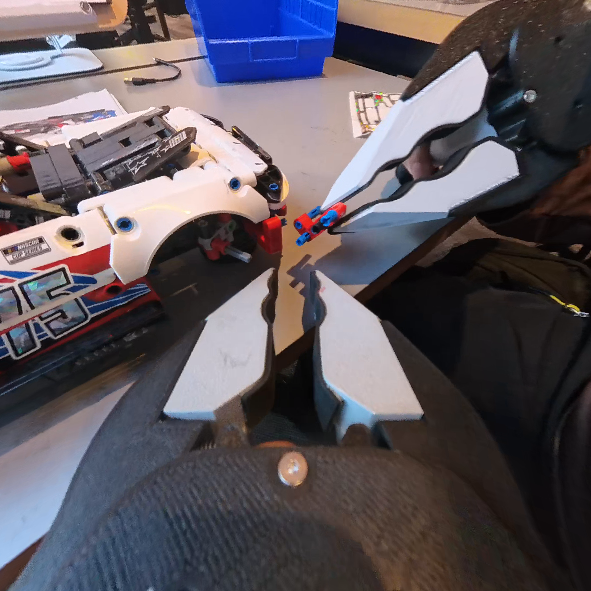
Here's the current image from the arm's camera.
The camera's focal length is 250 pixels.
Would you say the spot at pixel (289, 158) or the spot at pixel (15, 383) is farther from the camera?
the spot at pixel (289, 158)
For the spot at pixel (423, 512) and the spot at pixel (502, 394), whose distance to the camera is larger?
the spot at pixel (502, 394)
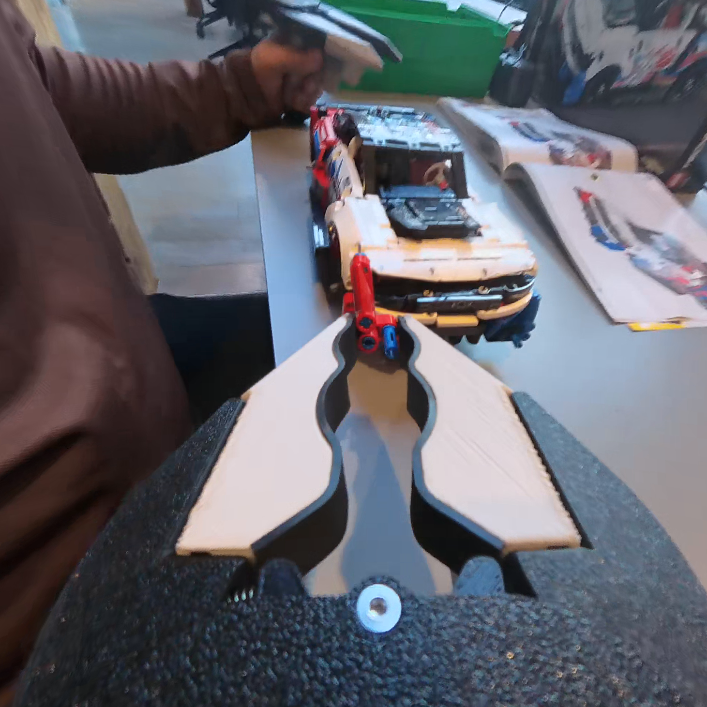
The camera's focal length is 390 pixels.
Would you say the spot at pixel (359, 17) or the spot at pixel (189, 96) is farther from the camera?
the spot at pixel (359, 17)
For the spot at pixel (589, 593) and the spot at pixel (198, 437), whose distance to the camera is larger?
the spot at pixel (198, 437)
